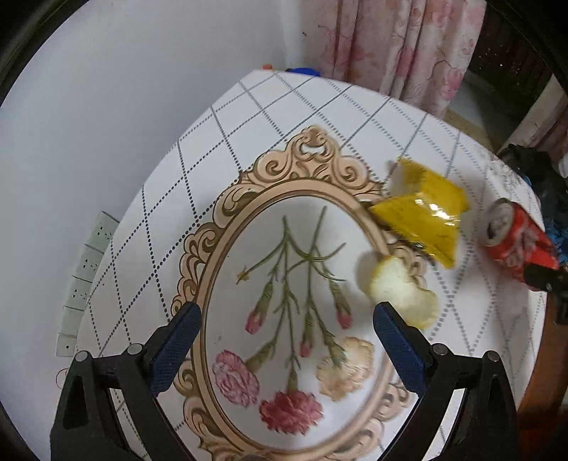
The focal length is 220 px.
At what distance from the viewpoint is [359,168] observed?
195 millimetres

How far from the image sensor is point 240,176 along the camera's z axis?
201mm

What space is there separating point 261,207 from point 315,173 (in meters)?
0.060

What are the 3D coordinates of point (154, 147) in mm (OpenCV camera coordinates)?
(-349, -245, 462)

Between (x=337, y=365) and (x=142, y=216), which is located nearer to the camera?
(x=337, y=365)

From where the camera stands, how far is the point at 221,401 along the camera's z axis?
0.133 m

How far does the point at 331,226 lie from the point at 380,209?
45mm

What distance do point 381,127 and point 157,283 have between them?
0.291 metres

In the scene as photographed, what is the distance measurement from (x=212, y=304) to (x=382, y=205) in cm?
14.9

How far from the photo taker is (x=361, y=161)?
198 millimetres

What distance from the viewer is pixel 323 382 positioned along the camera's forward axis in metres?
0.136

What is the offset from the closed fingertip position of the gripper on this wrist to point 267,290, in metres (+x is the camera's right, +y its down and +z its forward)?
(-0.014, 0.004, 0.032)

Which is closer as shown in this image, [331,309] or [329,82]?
[331,309]

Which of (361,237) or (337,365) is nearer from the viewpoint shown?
(337,365)

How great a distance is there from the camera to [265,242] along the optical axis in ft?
0.578

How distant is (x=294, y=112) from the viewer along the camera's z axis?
229mm

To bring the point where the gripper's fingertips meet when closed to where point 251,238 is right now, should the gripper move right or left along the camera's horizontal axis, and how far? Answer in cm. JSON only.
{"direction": "left", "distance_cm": 2.9}

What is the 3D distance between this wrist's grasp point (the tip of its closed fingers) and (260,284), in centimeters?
3.9

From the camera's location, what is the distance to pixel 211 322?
15.7 cm

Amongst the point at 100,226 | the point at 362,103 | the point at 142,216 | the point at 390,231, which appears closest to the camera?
the point at 390,231

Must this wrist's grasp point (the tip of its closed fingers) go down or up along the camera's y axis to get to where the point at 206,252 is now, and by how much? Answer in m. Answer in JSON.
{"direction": "up", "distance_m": 0.024}

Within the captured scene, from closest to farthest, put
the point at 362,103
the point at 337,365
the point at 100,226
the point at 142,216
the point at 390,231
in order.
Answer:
the point at 337,365
the point at 390,231
the point at 142,216
the point at 362,103
the point at 100,226

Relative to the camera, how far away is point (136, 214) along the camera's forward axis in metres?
0.198

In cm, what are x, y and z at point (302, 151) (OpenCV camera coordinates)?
(1.7, -9.0, 20.6)

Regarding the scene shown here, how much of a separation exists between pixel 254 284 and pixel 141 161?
1.649 ft

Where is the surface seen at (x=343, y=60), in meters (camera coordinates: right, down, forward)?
(0.200, -0.631, 0.551)

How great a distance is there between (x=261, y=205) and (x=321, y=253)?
66mm
